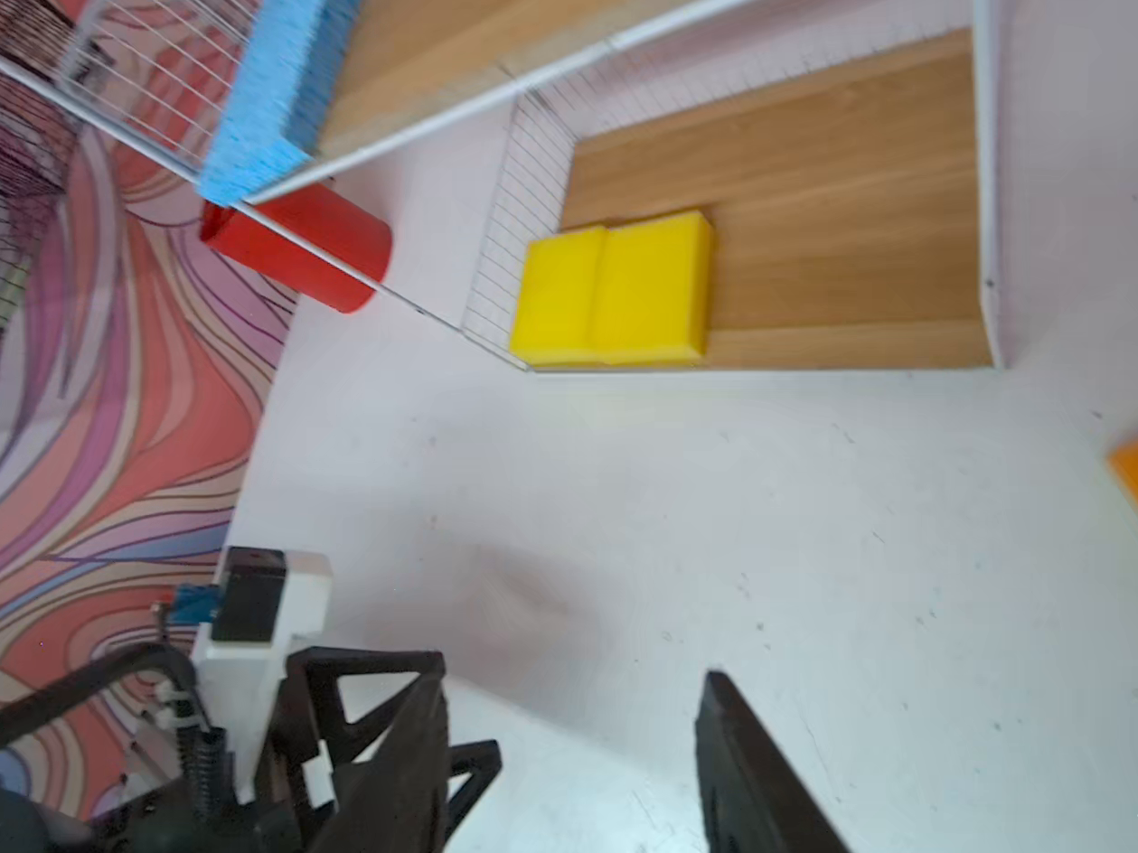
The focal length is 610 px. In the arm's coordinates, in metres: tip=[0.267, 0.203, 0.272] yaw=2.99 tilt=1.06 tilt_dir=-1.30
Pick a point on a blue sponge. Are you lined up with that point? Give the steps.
Blue sponge: pixel (292, 60)
Going straight down, the gripper lands at: (881, 687)
Error right in the picture ~ -0.123 m
Error up in the picture ~ 0.215 m
Picture right, in the arm's axes = (cos(yaw), sin(yaw)) = (cos(2.99), sin(2.99)) = (-0.989, 0.151)
Picture up, in the arm's axes = (-sin(yaw), cos(yaw)) = (-0.151, -0.989)
Move = error right * picture right + error up * picture up = -0.123 * (-0.989, 0.151) + 0.215 * (-0.151, -0.989) = (0.089, -0.231) m
New position = tip + move = (0.267, 0.203) + (0.089, -0.231) = (0.356, -0.028) m
Distance to move = sqrt(0.089**2 + (-0.231)**2) = 0.248 m
Lined up (within 0.02 m)? 0.248 >= 0.02, so no
